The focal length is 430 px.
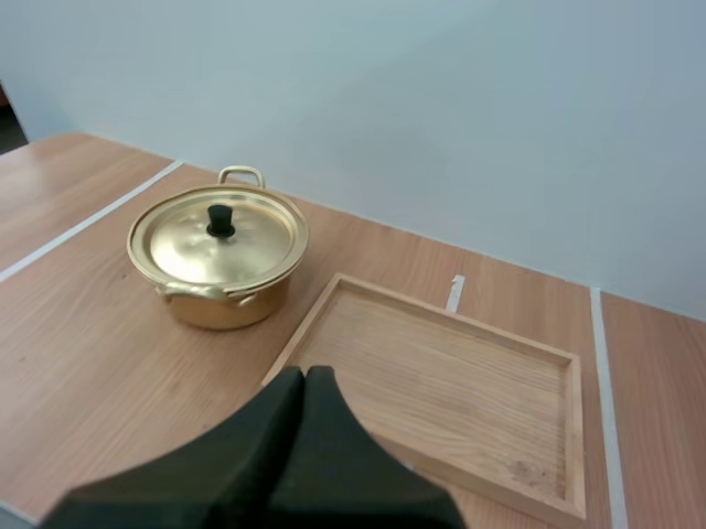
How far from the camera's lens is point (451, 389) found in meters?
0.386

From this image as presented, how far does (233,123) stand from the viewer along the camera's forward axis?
0.578 meters

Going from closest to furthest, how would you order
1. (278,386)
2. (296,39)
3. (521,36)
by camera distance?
(278,386) → (521,36) → (296,39)

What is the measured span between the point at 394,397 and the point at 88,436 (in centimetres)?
24.4

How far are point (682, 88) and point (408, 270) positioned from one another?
315 millimetres

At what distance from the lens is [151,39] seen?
542 mm

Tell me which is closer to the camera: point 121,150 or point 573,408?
point 573,408

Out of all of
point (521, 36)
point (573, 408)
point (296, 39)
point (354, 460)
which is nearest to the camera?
point (354, 460)

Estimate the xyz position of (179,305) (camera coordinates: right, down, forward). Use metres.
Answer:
(-0.160, 0.034, 0.386)

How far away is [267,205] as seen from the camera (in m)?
0.463

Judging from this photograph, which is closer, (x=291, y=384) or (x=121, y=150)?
(x=291, y=384)

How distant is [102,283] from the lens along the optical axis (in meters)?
0.447

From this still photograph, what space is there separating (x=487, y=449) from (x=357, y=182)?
1.166ft

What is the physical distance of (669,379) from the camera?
0.433 metres

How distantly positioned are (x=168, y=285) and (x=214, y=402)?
107mm

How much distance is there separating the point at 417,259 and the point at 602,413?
0.840ft

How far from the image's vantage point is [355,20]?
1.457 ft

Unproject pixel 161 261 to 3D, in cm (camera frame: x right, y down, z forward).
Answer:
(-17.4, -0.6, 38.3)

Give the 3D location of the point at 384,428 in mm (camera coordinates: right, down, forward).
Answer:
(24, 131, 351)

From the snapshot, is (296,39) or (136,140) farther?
(136,140)

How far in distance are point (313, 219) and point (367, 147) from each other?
0.398 ft

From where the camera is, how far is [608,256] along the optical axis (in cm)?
50.2

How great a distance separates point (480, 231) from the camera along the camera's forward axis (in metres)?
0.543
